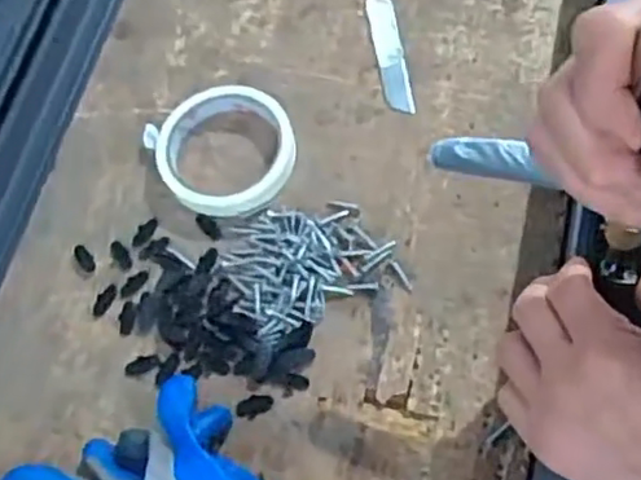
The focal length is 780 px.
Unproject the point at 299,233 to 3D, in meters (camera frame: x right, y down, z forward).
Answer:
(-0.014, -0.004, 0.520)

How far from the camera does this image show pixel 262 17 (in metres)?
0.604

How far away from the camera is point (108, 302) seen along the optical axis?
52.5cm

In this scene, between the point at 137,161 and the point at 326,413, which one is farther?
the point at 137,161

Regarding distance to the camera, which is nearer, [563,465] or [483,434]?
[563,465]

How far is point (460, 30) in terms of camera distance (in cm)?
57.9

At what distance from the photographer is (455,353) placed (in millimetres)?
486

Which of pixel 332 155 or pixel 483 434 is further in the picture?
pixel 332 155

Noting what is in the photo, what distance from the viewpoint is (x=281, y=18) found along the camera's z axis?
1.972 feet

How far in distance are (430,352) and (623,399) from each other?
6.29 inches

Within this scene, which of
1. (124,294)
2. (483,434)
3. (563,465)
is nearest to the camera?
(563,465)

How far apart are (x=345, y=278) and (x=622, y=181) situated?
0.253 metres

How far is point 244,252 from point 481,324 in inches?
6.39

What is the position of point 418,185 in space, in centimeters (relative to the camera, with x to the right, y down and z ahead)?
(6.7, -3.7, 53.4)

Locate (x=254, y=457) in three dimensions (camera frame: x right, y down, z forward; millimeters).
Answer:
(-40, 131, 473)

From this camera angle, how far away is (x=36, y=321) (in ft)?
1.733

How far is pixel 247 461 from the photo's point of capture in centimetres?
47.1

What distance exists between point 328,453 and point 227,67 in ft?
0.968

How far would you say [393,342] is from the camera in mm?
492

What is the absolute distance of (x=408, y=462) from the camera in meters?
0.464

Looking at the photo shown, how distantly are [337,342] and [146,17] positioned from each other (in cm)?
30.6

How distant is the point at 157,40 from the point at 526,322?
1.225ft

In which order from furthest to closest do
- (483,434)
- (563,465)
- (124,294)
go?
(124,294) → (483,434) → (563,465)
